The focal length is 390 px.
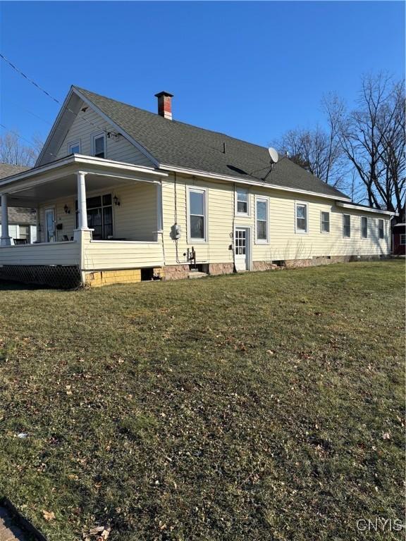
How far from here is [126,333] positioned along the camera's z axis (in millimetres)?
5539

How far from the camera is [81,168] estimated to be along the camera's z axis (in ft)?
33.1

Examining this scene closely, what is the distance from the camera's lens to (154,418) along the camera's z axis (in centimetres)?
329

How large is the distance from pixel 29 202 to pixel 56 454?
16.5 metres

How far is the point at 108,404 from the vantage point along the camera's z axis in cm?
350

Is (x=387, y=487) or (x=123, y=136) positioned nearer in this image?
(x=387, y=487)

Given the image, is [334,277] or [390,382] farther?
[334,277]

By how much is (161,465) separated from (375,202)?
41.8m

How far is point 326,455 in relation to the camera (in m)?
2.90

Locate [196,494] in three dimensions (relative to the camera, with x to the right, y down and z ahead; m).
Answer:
(-0.04, 1.39, 2.43)

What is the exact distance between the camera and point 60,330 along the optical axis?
223 inches

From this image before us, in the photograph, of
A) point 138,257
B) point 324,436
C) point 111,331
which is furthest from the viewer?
point 138,257

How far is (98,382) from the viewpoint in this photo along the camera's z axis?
12.9ft

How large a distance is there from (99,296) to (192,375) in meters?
4.62

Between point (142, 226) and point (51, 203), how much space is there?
21.4ft

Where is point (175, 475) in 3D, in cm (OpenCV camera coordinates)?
(-18, 135, 260)

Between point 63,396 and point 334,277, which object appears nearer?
point 63,396

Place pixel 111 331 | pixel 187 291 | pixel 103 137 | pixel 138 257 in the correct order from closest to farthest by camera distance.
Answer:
1. pixel 111 331
2. pixel 187 291
3. pixel 138 257
4. pixel 103 137

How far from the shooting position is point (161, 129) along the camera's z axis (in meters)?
15.0

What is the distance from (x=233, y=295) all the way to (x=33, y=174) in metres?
7.20

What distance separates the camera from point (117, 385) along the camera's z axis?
3.87m

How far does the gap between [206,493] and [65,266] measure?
883 cm

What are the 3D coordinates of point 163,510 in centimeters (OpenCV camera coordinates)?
(-23, 140, 229)
